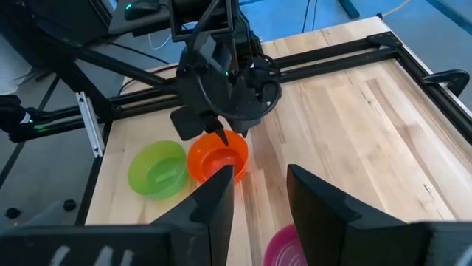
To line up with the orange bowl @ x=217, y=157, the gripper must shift left.
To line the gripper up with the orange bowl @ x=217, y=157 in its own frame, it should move 5.7 cm to the left and 16.3 cm down.
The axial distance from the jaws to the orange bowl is 34.8 cm.
